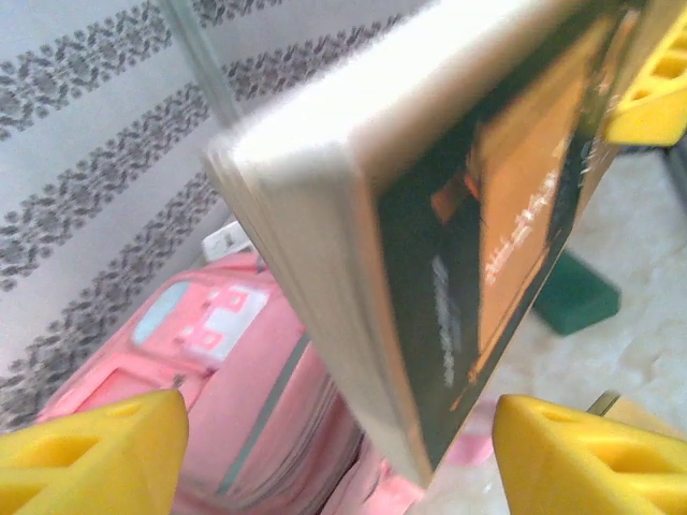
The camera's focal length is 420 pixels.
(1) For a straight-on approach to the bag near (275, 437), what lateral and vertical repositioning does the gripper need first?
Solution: 54 millimetres to the left, 220 millimetres down
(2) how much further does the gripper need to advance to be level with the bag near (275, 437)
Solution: 186 millimetres
